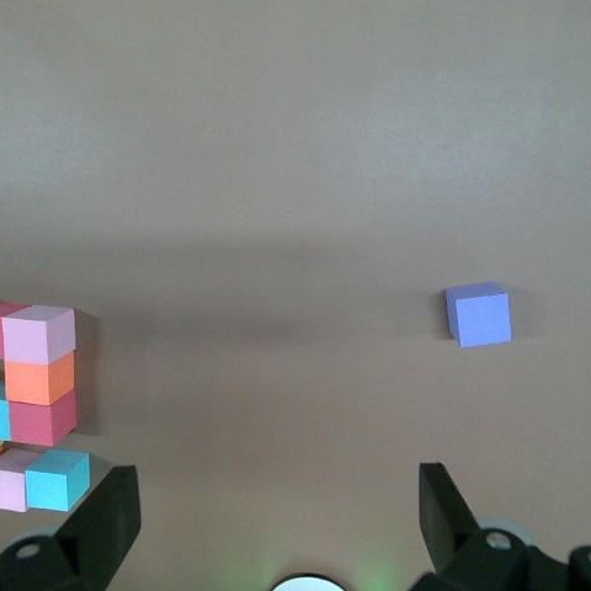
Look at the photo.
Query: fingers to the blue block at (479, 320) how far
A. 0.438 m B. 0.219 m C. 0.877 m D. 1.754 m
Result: A
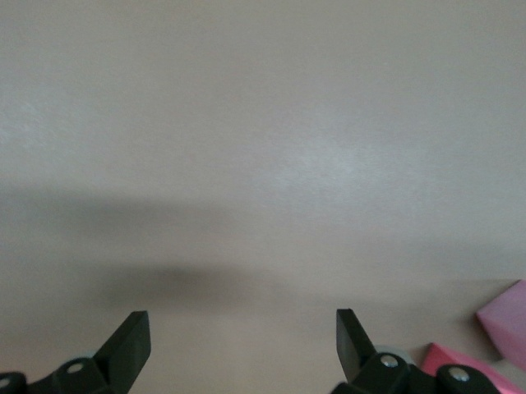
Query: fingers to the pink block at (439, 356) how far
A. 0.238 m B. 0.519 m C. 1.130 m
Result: A
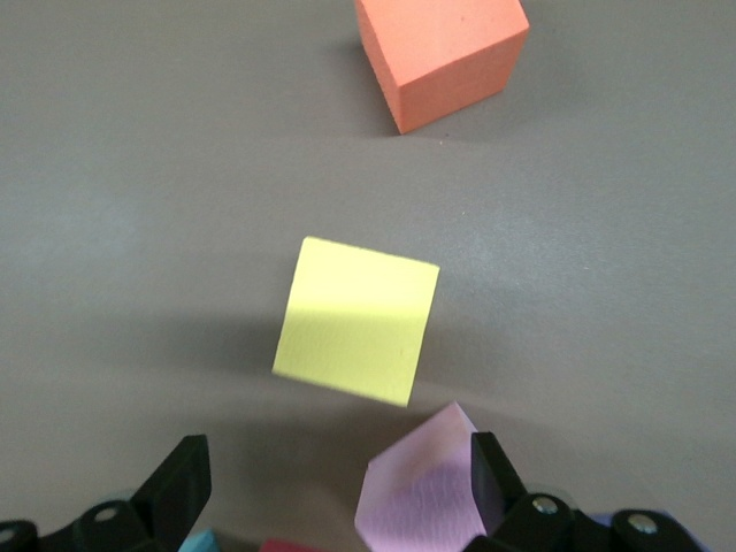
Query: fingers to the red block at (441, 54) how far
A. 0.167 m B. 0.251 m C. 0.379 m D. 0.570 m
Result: A
